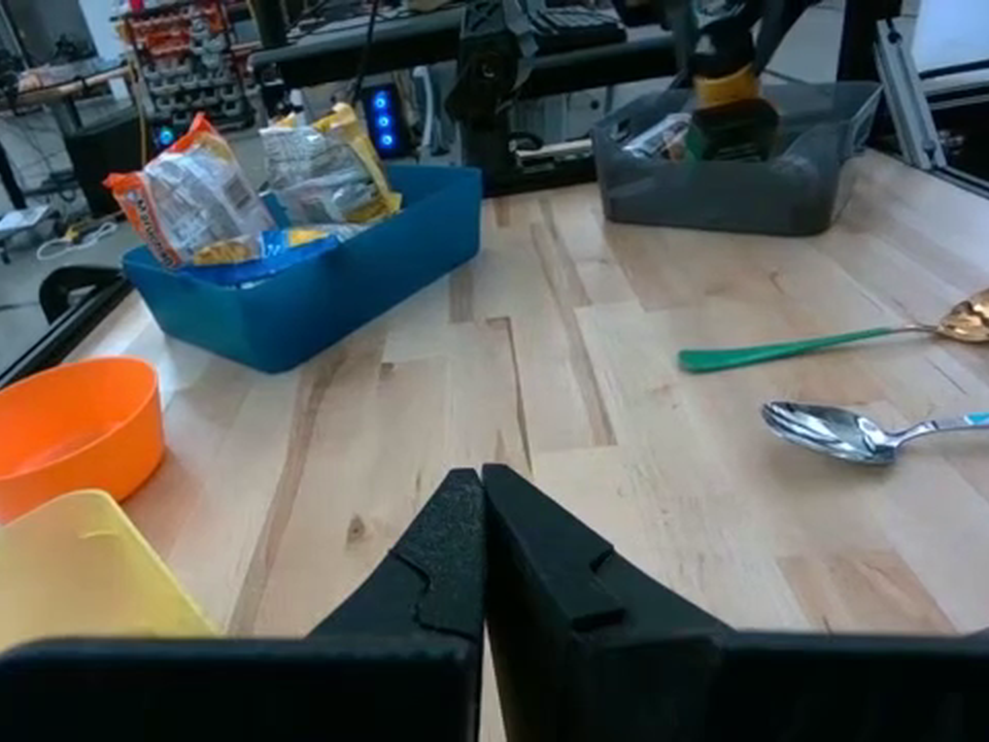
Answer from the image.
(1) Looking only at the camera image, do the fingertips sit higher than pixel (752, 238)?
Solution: no
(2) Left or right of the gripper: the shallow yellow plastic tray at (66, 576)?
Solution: left
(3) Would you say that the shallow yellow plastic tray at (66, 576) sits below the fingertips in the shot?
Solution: yes
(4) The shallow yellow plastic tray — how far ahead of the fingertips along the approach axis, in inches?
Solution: about 4.8 inches
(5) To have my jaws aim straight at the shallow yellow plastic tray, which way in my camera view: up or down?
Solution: down
